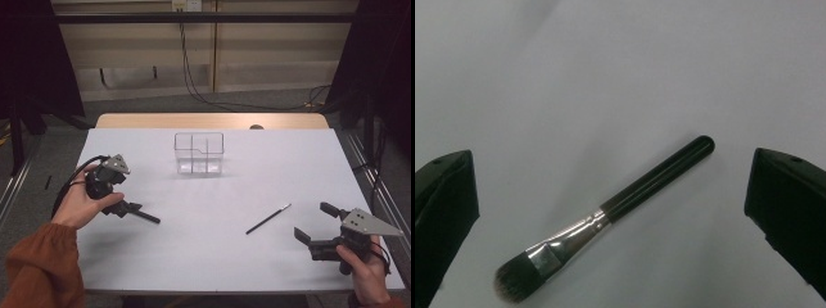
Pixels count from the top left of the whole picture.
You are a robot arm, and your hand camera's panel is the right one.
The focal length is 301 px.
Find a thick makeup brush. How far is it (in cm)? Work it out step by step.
Pixel: (602, 218)
Edges: (497, 293), (713, 149)
Span in pixels = sqrt((713 - 497)^2 + (293 - 149)^2) = 260 px
Real span: about 14.3 cm
Distance = focal length * real span / span in pixels = 301 * 14.3 / 260 = 16.6 cm
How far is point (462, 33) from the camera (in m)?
0.206
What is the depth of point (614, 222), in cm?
16.7
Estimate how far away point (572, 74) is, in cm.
19.4
